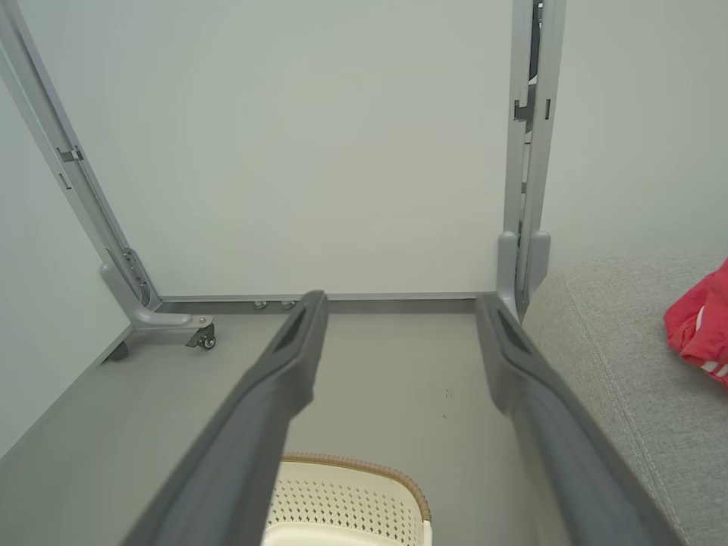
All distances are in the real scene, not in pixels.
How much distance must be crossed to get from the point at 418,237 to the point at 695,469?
0.652m

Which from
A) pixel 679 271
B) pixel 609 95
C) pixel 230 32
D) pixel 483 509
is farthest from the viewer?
pixel 230 32

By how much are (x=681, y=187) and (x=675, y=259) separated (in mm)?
382

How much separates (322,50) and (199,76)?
259 millimetres

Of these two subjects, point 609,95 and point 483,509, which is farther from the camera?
point 609,95

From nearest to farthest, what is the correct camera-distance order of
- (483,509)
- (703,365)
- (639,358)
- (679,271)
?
(703,365)
(639,358)
(679,271)
(483,509)

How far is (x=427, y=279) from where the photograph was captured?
0.894 m

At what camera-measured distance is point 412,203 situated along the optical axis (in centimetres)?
80.2

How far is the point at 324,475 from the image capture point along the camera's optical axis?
0.508m

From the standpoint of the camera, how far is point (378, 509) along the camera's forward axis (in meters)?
0.499

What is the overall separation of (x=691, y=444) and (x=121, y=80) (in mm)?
1051

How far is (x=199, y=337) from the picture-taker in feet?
3.119

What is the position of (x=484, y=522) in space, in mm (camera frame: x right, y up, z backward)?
(178, -368, -532)

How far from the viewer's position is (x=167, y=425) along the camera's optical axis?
2.614ft

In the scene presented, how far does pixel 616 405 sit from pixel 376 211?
61.2cm

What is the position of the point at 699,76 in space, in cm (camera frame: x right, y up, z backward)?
(57.0, 33.6, -57.5)

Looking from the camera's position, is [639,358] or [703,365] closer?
[703,365]

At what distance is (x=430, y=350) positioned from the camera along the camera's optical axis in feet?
2.779

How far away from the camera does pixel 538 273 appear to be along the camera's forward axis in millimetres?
806

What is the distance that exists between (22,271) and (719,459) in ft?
3.362

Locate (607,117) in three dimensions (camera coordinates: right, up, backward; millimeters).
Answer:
(441, 283, -639)

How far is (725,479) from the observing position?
22.1 centimetres

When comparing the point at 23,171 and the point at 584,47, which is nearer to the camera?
the point at 584,47
